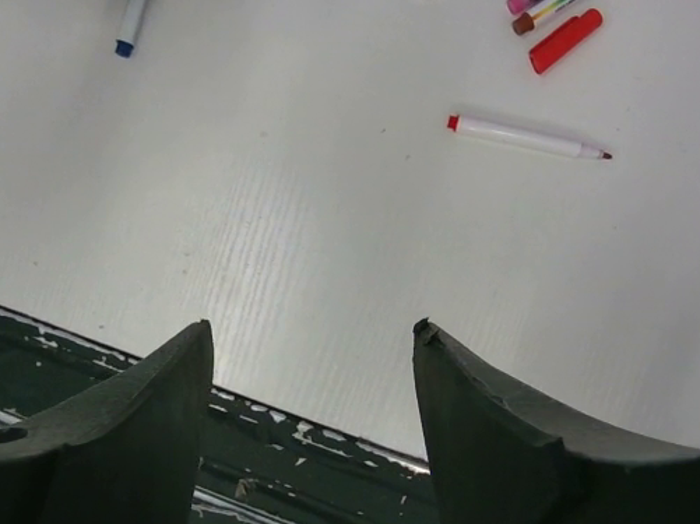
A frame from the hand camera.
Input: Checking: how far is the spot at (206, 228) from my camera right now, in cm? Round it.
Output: 32
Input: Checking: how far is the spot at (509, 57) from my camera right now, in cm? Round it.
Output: 31
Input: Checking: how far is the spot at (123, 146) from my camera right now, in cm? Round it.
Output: 33
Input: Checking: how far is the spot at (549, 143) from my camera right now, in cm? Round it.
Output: 30
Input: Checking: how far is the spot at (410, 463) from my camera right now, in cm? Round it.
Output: 31
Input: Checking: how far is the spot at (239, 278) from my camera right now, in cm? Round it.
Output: 32
